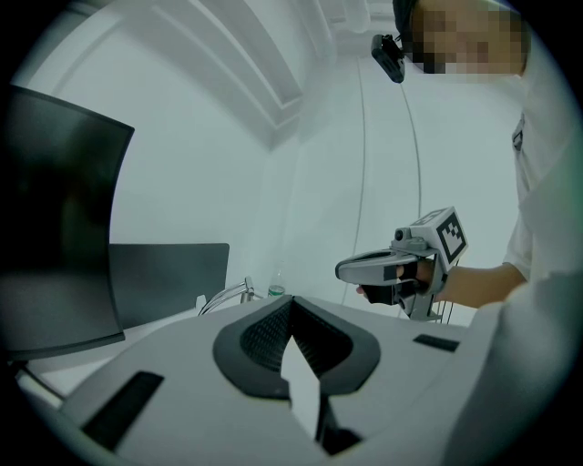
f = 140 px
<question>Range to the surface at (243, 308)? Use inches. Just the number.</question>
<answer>3.3</answer>
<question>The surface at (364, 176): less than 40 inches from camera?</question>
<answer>Yep.</answer>
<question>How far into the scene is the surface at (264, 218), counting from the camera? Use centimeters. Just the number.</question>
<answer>75.2</answer>
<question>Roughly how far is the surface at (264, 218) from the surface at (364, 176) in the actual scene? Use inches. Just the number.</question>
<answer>22.8</answer>
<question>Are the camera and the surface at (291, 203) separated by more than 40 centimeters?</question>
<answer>Yep.</answer>
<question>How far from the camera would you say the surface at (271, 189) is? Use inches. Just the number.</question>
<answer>29.4</answer>
